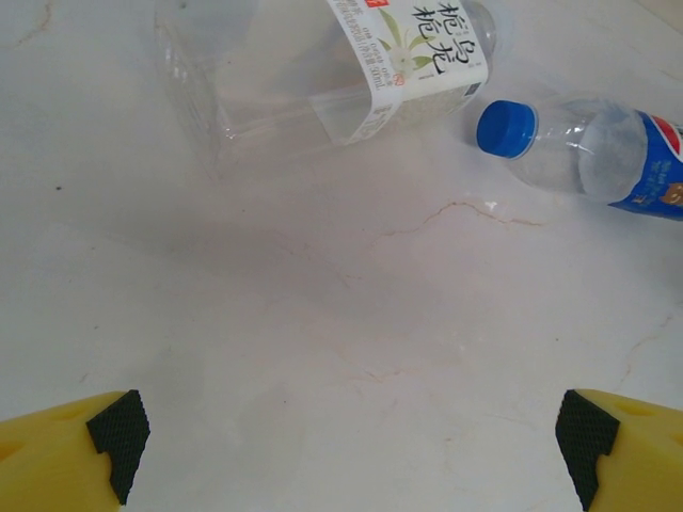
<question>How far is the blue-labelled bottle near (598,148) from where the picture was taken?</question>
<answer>About 240 mm.</answer>
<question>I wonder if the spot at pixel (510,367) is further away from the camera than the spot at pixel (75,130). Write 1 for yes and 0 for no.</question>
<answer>1</answer>
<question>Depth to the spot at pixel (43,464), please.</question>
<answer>About 66 mm.</answer>
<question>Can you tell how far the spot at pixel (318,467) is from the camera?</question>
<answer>About 180 mm.</answer>
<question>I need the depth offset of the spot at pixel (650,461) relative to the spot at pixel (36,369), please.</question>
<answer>About -86 mm.</answer>
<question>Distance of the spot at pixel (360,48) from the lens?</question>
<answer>About 182 mm.</answer>
